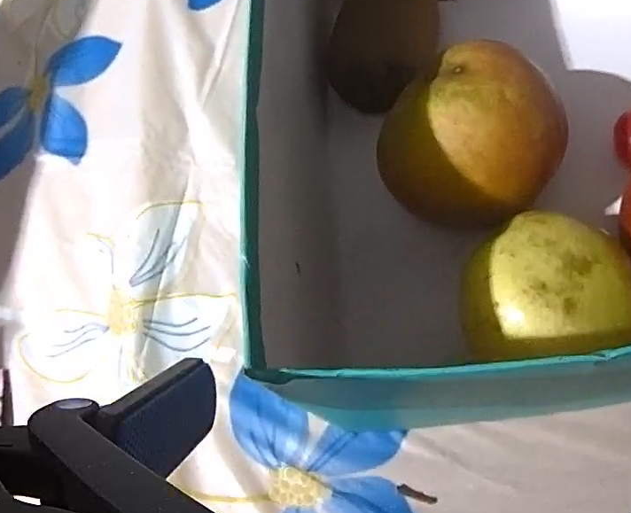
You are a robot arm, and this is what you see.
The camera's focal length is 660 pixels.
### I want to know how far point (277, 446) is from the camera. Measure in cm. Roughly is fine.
It's about 25 centimetres away.

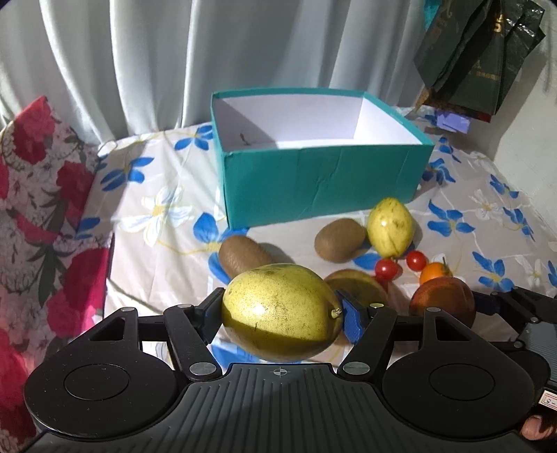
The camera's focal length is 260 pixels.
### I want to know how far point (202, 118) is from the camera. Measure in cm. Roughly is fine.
It's about 51 centimetres away.

